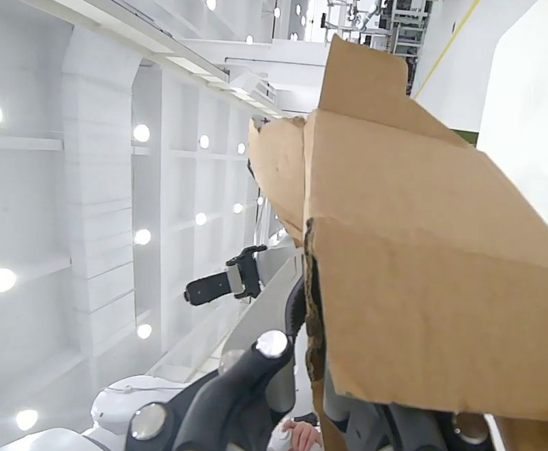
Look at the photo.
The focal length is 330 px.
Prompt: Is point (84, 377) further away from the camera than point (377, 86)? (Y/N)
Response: Y

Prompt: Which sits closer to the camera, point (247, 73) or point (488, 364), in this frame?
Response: point (488, 364)

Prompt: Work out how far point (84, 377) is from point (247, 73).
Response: about 4.89 m

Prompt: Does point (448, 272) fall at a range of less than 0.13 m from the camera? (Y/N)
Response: Y

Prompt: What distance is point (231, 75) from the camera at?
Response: about 5.45 m

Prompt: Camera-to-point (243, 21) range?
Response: about 6.25 m

